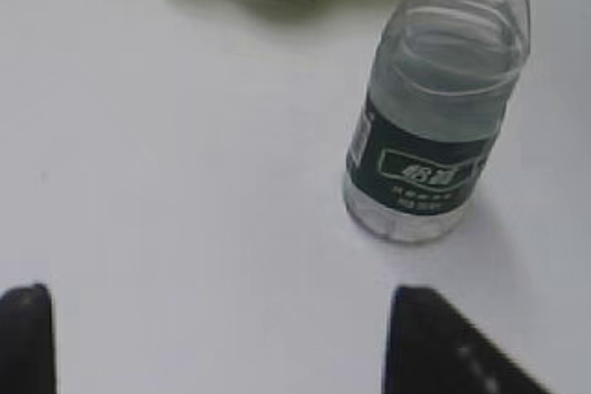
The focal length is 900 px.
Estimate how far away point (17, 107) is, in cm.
48.2
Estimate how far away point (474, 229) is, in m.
0.44
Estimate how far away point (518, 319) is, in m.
0.40
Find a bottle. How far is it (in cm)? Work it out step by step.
Pixel: (451, 50)
Opposite edges: (382, 41), (511, 89)
Apparent size = √((511 − 382)² + (89 − 41)²) = 138 px
True size ≈ 5.3 cm
Depth = focal length × true size ÷ apparent size = 900 × 5.3 ÷ 138 = 34.6 cm
